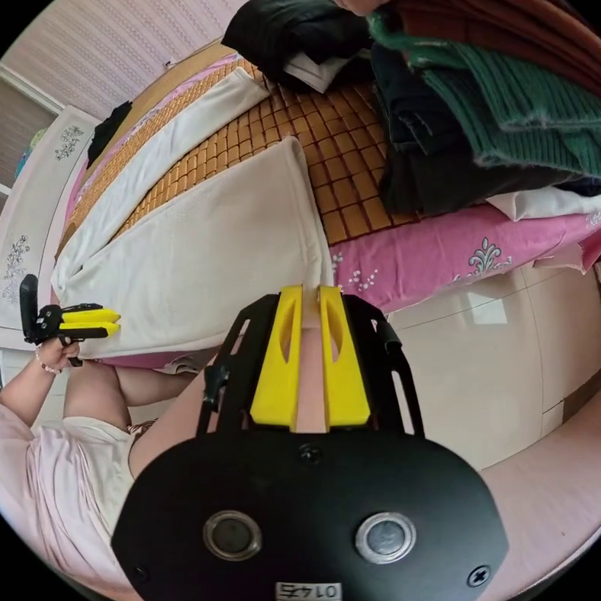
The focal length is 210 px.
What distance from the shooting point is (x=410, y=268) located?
175mm

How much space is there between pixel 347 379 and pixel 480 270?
0.658ft

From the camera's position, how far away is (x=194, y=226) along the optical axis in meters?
0.24

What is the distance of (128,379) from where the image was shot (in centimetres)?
46.2

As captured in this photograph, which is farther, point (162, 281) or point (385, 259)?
point (162, 281)

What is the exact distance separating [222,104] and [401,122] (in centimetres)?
36.5

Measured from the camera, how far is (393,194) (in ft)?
0.51

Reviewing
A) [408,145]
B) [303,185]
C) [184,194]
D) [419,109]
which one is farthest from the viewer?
[184,194]

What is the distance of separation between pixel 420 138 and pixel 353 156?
0.286 feet

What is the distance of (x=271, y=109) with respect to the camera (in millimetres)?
242

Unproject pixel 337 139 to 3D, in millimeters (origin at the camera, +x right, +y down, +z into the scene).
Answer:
(40, -181, 197)

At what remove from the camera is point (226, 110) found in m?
0.28

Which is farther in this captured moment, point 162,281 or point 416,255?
point 162,281

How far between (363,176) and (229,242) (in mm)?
154

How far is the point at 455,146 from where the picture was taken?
4.12 inches

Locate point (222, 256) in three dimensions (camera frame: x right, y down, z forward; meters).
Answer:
(-0.084, -0.046, 0.216)

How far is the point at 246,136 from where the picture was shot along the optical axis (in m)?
0.25

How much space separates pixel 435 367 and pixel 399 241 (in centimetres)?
54.5

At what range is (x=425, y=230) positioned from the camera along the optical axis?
0.16 metres

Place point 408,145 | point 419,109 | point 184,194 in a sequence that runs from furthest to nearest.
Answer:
1. point 184,194
2. point 408,145
3. point 419,109

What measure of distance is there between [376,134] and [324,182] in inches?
3.39

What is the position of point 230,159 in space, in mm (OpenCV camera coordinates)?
(-100, -195, 250)

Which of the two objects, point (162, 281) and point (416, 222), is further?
point (162, 281)
